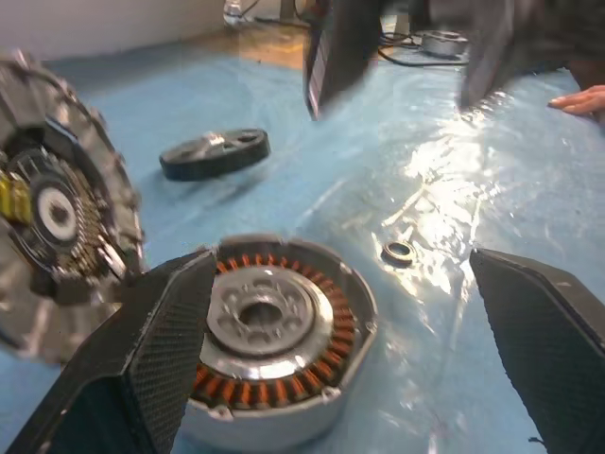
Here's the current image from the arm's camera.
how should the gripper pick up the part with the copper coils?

By its outer metal rim, avoiding the windings

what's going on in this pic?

A gripper is over a shiny blue work surface with motor-like parts on it, including a round housing with copper coils, a dark wheel-like disc and a small ring, and part of a person's hand is visible at the right edge.

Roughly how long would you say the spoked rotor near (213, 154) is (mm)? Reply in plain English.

Along its longest axis, the spoked rotor near (213, 154) measures 78 mm.

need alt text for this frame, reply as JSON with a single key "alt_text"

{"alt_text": "Wrist camera view of a round metal housing with a ring of copper windings on a blue work surface, with other mechanical parts around it"}

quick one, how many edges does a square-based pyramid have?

8 edges

